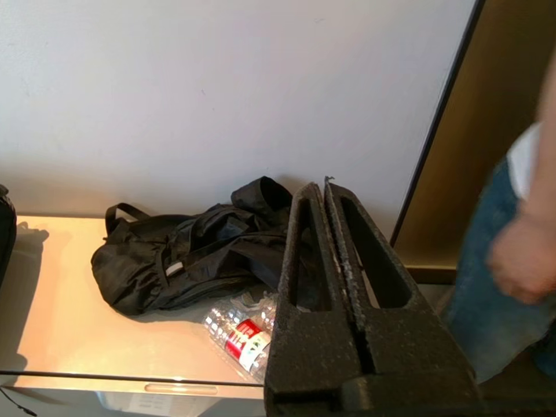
How far away does the plastic bottle at (x=238, y=339) sit from the point where this was shot, in cm? Use a full sentence.
From the viewpoint of this photo, the plastic bottle at (x=238, y=339) is 58.9 cm away.
How far away does the crumpled black bag at (x=189, y=255) sit from the point where this was shot, in cm? Use a full sentence.
From the viewpoint of this photo, the crumpled black bag at (x=189, y=255) is 65.6 cm away.
How far away does the tabletop at (x=73, y=336) sit from the point where this was shot, in cm? Use a full sentence.
From the viewpoint of this photo, the tabletop at (x=73, y=336) is 65.6 cm away.
How far away does point (x=211, y=238) sit from the point where this was shot, in cm? Use a full sentence.
From the viewpoint of this photo, point (x=211, y=238) is 70.3 cm away.
How far away does point (x=219, y=71) sit from the point where this was shot, in cm? Use a full sentence.
From the viewpoint of this photo, point (x=219, y=71) is 57.3 cm away.
